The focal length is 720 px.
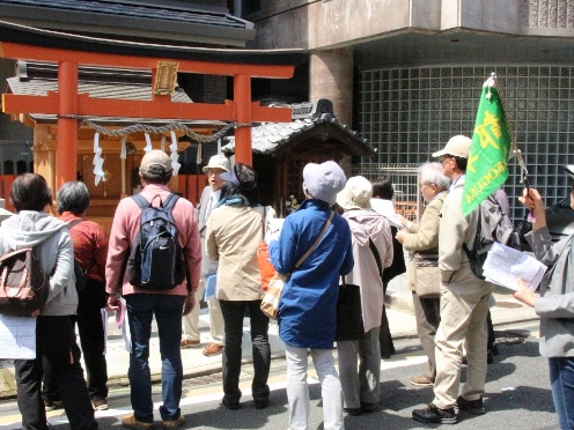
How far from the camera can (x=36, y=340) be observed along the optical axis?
4.40m

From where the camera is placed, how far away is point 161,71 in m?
8.21

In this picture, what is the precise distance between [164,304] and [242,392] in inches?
55.3

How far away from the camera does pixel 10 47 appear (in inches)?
281

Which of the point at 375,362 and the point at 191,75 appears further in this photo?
the point at 191,75

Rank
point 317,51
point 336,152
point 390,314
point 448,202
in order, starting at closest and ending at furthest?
point 448,202 < point 390,314 < point 336,152 < point 317,51

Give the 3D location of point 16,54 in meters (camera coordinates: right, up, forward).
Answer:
(-2.68, 1.59, 7.19)

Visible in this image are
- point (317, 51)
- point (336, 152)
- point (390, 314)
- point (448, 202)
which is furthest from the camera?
point (317, 51)

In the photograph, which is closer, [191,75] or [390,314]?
[390,314]

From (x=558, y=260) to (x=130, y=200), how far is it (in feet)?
8.89

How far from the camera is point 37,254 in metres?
4.37

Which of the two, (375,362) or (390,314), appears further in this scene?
(390,314)

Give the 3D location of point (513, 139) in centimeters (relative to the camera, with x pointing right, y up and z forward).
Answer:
(128, 43, 413)

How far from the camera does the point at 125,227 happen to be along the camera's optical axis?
4.75m

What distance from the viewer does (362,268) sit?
16.7 feet

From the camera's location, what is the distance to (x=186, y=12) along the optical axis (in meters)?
12.9

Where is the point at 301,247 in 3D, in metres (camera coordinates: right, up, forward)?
(0.09, -0.21, 4.53)

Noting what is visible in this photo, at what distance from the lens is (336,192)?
4.64m

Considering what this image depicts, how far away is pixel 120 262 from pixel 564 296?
2.75m

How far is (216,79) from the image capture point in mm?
13818

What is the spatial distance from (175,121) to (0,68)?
5.67m

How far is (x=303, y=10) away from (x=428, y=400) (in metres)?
9.93

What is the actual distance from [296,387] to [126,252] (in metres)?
1.42
